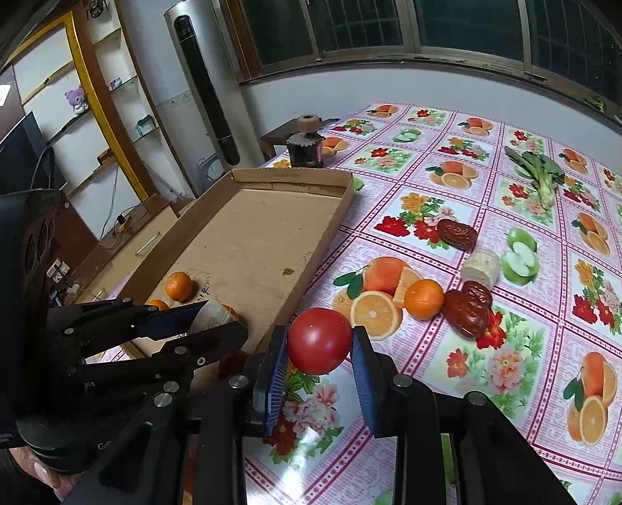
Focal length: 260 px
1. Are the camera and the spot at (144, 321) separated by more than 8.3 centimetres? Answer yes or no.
Yes.
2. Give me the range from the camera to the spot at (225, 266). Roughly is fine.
It's about 28 centimetres away.
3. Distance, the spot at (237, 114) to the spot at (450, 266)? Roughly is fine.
My estimate is 199 centimetres.
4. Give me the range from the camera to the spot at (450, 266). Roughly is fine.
Looks like 22 centimetres.
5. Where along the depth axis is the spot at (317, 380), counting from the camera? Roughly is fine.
18 centimetres from the camera.
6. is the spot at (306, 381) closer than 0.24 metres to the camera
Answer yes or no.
Yes.
